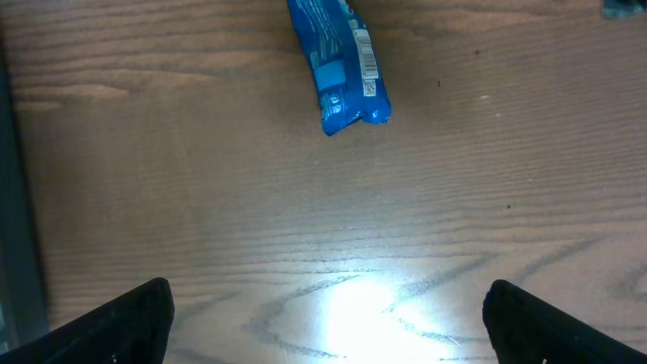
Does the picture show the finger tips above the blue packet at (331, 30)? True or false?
False

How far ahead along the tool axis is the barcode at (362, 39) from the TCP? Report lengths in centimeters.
18.3 centimeters

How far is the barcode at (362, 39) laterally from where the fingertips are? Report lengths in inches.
Right: 1.0 inches

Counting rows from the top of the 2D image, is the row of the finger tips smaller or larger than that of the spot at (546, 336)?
Smaller

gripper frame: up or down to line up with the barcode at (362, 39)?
Up

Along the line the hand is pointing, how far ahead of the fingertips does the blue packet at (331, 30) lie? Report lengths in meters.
0.185 meters

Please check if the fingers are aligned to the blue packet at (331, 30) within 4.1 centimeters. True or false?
False

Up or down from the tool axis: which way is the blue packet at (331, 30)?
Up

